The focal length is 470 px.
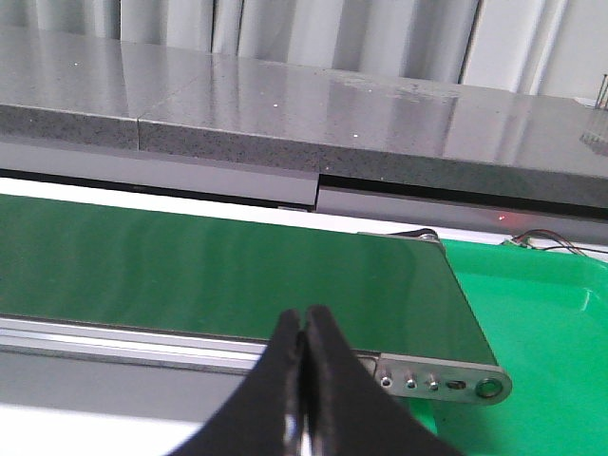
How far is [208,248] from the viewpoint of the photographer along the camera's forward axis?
0.36 meters

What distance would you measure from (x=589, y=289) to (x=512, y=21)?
784 millimetres

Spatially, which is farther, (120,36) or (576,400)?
(120,36)

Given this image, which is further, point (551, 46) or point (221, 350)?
point (551, 46)

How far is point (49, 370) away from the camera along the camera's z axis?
31.7 cm

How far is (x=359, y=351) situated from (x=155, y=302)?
0.431 ft

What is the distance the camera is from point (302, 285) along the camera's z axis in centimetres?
33.4

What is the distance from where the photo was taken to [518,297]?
0.49 meters

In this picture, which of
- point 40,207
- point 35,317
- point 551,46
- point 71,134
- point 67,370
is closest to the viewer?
point 35,317

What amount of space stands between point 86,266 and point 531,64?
110.6 cm

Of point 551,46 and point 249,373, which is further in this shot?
point 551,46

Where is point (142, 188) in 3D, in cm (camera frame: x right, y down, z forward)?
(-20.3, -3.6, 60.2)

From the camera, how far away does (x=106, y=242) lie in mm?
355

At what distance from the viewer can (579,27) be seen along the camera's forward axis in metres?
1.06

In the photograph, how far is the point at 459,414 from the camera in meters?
0.34

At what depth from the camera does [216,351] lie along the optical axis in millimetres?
278

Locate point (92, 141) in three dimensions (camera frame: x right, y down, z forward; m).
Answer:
(-0.250, -0.091, 0.565)

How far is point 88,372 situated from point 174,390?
60 mm

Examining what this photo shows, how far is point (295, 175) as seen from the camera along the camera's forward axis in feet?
1.94

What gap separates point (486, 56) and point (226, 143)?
0.80 m

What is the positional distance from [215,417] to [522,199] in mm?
613

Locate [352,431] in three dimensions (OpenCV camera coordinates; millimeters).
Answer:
(7, 30, 65)

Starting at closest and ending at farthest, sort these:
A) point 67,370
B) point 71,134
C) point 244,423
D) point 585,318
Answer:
point 244,423 < point 67,370 < point 585,318 < point 71,134
